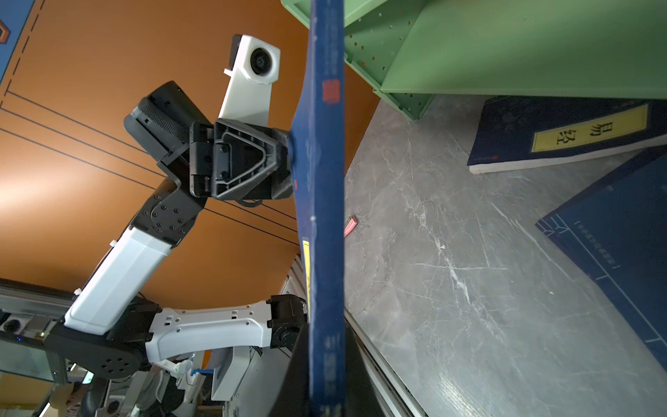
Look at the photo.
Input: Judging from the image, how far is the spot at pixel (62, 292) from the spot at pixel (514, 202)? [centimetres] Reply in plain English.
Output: Between the spot at pixel (62, 292) and the spot at pixel (514, 202), the distance is 96.2cm.
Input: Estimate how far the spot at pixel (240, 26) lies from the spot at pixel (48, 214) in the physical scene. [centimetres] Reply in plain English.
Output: The spot at pixel (240, 26) lies at a distance from the spot at pixel (48, 214) of about 62.0cm.
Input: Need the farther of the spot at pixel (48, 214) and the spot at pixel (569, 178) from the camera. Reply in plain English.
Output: Depth comparison of the spot at pixel (48, 214) and the spot at pixel (569, 178): the farther is the spot at pixel (48, 214).
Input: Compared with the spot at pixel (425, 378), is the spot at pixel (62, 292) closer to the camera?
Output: nope
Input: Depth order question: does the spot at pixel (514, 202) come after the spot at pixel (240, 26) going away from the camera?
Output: nope
